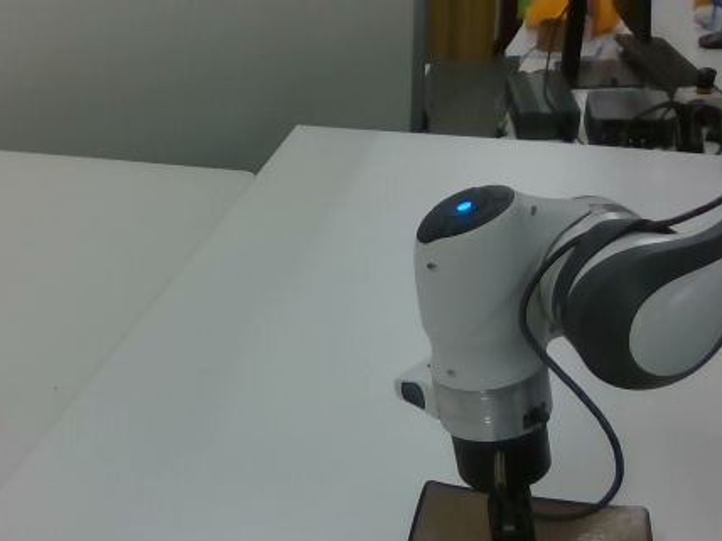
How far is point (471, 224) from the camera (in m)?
0.705
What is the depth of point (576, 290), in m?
0.691
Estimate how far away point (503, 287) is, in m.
0.717
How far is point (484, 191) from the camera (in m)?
0.732
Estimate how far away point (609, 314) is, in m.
0.659
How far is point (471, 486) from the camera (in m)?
0.826
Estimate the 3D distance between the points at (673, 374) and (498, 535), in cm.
19.5
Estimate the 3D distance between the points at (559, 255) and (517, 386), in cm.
10.0
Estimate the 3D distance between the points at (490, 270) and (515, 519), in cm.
22.2
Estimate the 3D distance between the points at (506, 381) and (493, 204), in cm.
13.0
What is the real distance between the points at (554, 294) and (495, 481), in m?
0.163
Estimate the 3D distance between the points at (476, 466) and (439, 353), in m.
0.101
